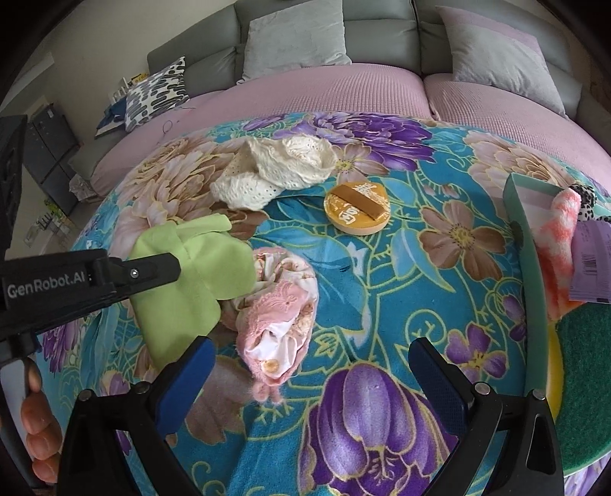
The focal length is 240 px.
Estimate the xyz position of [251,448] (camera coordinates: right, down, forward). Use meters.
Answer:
(-0.034, 0.104, 0.105)

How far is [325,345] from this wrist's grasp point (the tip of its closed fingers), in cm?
1.2

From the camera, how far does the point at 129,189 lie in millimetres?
308

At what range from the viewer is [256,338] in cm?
10.7

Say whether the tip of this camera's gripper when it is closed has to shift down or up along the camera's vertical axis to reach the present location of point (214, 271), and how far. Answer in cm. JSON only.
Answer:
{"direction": "up", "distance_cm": 3.5}

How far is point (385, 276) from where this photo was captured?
0.14 m

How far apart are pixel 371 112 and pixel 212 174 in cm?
24.2

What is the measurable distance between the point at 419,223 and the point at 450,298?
63mm

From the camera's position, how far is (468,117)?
279 millimetres

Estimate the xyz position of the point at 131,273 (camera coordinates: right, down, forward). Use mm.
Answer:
(-89, 2, 93)

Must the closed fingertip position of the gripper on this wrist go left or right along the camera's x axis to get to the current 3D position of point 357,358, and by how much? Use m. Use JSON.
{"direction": "right", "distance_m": 0.026}

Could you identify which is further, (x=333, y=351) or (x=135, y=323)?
(x=135, y=323)

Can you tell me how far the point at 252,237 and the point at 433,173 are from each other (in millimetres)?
176

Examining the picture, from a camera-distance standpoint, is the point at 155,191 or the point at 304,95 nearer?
the point at 155,191

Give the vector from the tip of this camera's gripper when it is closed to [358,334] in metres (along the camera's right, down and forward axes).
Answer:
(0.027, 0.001, 0.002)

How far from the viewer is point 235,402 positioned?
0.399 feet

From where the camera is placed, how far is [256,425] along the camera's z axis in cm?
11.2

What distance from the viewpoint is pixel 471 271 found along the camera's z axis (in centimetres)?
13.2

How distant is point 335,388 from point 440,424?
6.5 centimetres

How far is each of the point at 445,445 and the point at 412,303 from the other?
9.0 centimetres

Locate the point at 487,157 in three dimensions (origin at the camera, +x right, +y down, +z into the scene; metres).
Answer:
(0.202, -0.127, 0.186)

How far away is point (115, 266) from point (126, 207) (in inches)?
11.51

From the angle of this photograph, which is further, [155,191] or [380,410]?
[155,191]

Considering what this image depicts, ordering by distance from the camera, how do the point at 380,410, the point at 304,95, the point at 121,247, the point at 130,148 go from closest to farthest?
the point at 380,410 < the point at 121,247 < the point at 304,95 < the point at 130,148

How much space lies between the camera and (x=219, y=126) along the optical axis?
1.205ft

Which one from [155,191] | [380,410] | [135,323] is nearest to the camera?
[380,410]

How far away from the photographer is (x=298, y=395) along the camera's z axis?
120 mm
